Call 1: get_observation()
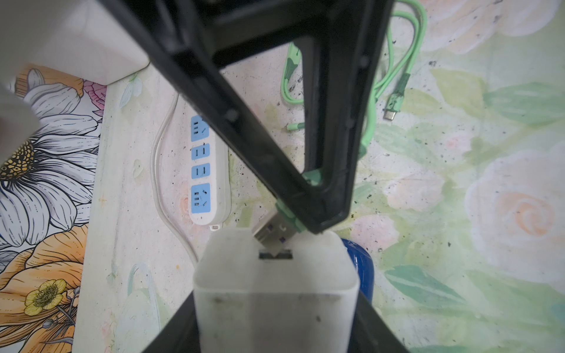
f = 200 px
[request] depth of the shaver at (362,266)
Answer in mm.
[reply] Around 164 mm.
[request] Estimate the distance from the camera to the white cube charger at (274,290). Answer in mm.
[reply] Depth: 64 mm.
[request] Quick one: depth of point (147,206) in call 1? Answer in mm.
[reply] 363 mm.
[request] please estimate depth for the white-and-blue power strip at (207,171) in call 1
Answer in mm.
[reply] The camera is 261 mm from the white-and-blue power strip at (207,171) in call 1.
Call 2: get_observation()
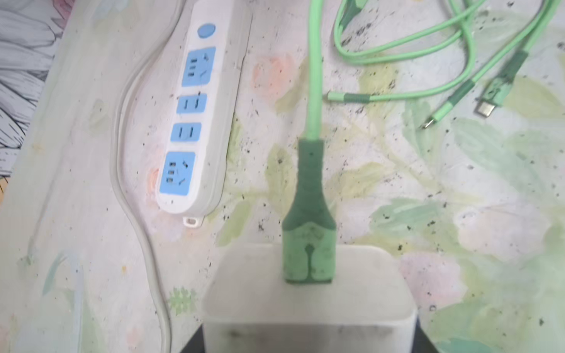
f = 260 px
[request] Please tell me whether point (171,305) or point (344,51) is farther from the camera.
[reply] Looks like point (171,305).
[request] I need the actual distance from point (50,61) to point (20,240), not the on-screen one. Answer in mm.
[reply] Estimated: 277 mm.
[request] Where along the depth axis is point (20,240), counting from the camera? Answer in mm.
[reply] Roughly 404 mm from the viewpoint.
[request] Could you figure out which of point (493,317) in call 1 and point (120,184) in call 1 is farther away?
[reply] Point (120,184) in call 1 is the more distant one.
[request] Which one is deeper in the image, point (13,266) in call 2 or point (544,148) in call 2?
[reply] Point (13,266) in call 2 is deeper.
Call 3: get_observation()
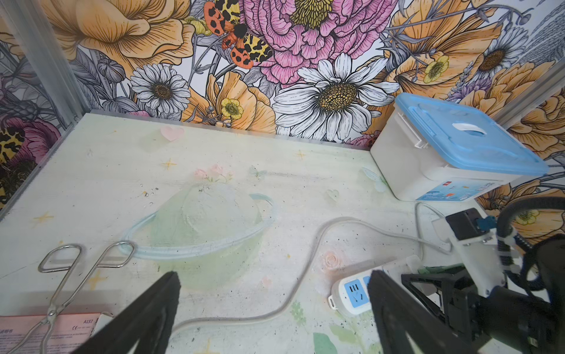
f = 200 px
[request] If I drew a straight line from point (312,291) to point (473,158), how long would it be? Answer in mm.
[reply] roughly 413 mm
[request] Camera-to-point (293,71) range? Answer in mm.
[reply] I'd estimate 485 mm.
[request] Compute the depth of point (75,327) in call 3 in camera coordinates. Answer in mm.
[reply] I'd say 221 mm.
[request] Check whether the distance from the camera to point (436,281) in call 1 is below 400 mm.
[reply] Yep
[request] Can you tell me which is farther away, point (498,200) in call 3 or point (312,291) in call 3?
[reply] Point (498,200) in call 3, by depth.
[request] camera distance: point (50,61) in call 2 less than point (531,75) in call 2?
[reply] Nope
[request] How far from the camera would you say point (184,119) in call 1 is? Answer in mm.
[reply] It's roughly 343 mm from the lens.
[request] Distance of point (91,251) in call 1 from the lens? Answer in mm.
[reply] Depth: 442 mm.
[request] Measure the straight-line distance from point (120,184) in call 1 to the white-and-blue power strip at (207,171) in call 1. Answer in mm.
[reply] ~284 mm
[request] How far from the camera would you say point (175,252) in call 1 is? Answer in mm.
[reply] Its depth is about 317 mm.
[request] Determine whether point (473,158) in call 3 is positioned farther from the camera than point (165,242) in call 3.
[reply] Yep
